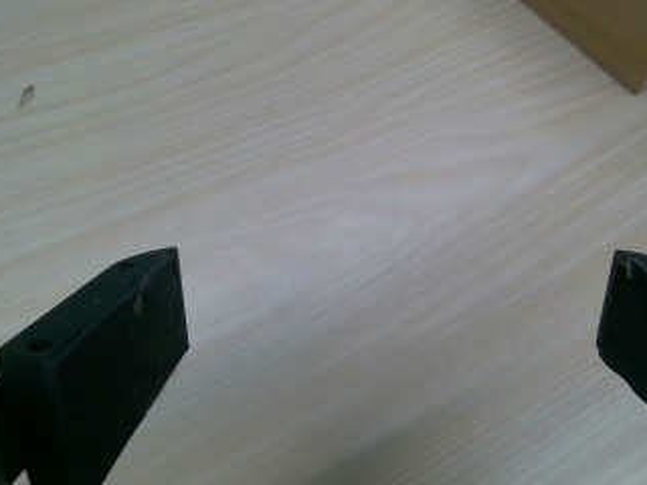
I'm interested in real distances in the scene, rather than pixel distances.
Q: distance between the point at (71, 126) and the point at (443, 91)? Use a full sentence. The point at (71, 126) and the point at (443, 91) sit about 17 cm from each other.
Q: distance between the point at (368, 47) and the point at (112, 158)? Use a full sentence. The point at (368, 47) and the point at (112, 158) sit about 14 cm from each other.
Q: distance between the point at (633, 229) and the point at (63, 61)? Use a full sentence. The point at (633, 229) and the point at (63, 61) sit about 28 cm from each other.
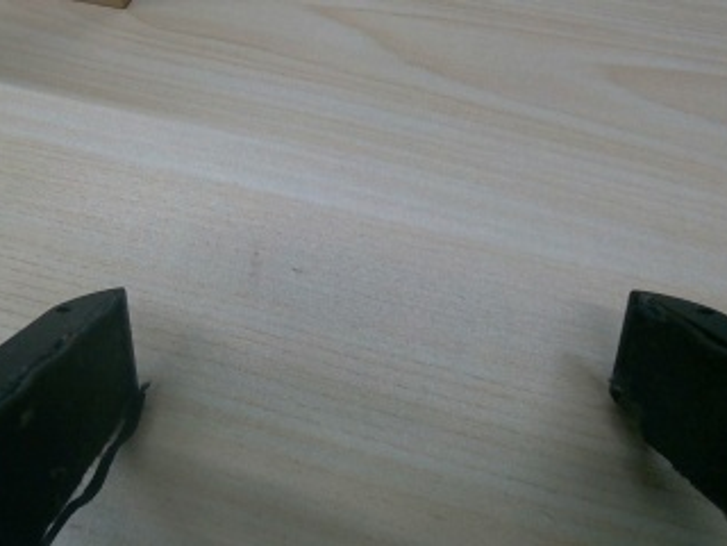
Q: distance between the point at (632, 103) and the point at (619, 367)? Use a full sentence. The point at (632, 103) and the point at (619, 367) sit about 8 cm from each other.
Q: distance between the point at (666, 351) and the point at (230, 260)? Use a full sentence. The point at (666, 351) and the point at (230, 260) sit about 8 cm from each other.
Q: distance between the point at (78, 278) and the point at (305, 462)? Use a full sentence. The point at (78, 278) and the point at (305, 462) sit about 6 cm from each other.
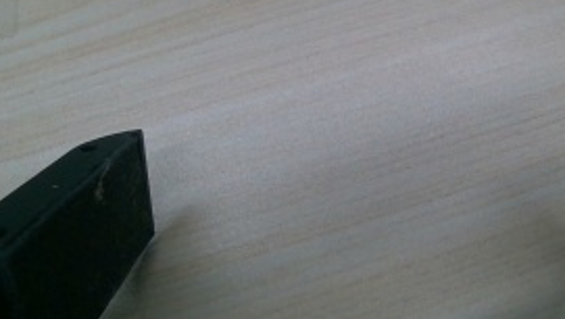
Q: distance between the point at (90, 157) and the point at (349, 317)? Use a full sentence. The point at (90, 157) and the point at (349, 317) sit about 6 cm from each other.
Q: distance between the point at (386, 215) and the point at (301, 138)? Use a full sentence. The point at (386, 215) and the point at (301, 138) sit about 3 cm from each other.
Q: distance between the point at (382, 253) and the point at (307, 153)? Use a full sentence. The point at (382, 253) and the point at (307, 153) sit about 3 cm from each other.
